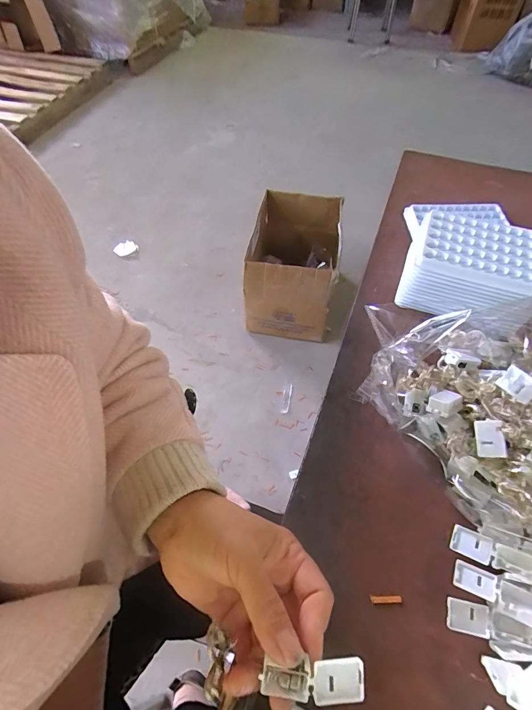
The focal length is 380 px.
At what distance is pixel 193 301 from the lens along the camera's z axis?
141.2cm

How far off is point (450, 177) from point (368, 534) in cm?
53.7

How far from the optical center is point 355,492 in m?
0.327

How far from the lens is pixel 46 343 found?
221mm

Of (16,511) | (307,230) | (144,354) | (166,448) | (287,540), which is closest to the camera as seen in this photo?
(16,511)

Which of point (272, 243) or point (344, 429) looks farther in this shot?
point (272, 243)

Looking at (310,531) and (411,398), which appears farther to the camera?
(411,398)

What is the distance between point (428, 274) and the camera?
0.394m

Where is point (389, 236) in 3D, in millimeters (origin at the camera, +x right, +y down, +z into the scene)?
(173, -166, 528)

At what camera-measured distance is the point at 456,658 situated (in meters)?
0.260

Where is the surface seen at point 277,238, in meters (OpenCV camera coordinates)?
(0.044, -0.435, 1.411)

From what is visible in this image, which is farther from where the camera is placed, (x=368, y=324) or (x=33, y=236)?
(x=368, y=324)

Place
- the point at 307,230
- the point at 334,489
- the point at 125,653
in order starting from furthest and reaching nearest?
the point at 307,230 → the point at 125,653 → the point at 334,489

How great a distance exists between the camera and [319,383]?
1.198 m

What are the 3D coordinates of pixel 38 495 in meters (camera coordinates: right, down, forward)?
(-0.127, 0.079, 0.212)

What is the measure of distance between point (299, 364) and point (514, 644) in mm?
1014

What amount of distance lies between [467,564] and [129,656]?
41.5 cm

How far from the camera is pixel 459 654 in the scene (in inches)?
10.25

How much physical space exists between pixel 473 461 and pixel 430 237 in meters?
0.241

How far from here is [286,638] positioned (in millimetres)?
210

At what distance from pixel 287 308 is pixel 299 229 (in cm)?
35.2

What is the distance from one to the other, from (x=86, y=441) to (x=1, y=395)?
0.196 feet

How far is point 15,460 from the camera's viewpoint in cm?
20.1
